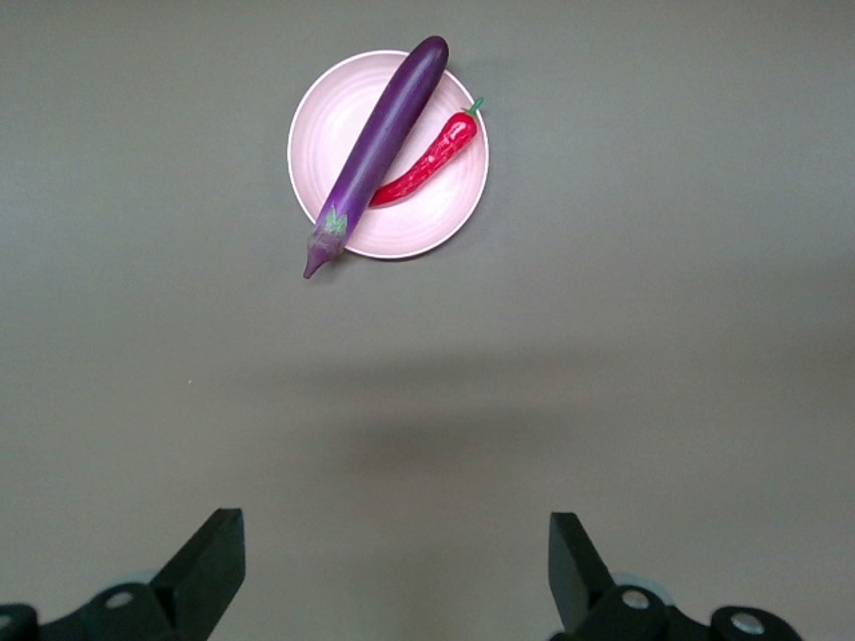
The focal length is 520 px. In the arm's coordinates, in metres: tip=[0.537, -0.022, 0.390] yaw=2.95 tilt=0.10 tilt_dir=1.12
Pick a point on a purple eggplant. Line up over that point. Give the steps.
Purple eggplant: at (405, 96)
Where the gripper would land: (431, 317)
Offset right in the picture: about -0.019 m
Offset up in the picture: about 0.213 m
Picture right, in the arm's axes = (cos(yaw), sin(yaw)) = (cos(2.95), sin(2.95)) = (-0.982, 0.190)
Picture up, in the arm's axes = (-sin(yaw), cos(yaw)) = (-0.190, -0.982)
Move = offset right * picture right + offset up * picture up = -0.019 * (-0.982, 0.190) + 0.213 * (-0.190, -0.982) = (-0.022, -0.213) m
New position = tip + move = (0.537, -0.022) + (-0.022, -0.213) = (0.515, -0.235) m
Length of the move = sqrt((-0.022)^2 + (-0.213)^2) = 0.214 m
Lined up already (within 0.02 m)? 0.214 >= 0.02, so no
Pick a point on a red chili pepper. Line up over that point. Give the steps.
Red chili pepper: at (461, 127)
Where the gripper would land: (431, 317)
Offset right in the picture: about 0.032 m
Offset up in the picture: about 0.188 m
Picture right, in the arm's axes = (cos(yaw), sin(yaw)) = (cos(2.95), sin(2.95)) = (-0.982, 0.190)
Picture up, in the arm's axes = (-sin(yaw), cos(yaw)) = (-0.190, -0.982)
Move = offset right * picture right + offset up * picture up = 0.032 * (-0.982, 0.190) + 0.188 * (-0.190, -0.982) = (-0.067, -0.179) m
New position = tip + move = (0.537, -0.022) + (-0.067, -0.179) = (0.470, -0.201) m
Length of the move = sqrt((-0.067)^2 + (-0.179)^2) = 0.191 m
Lined up already (within 0.02 m)? 0.191 >= 0.02, so no
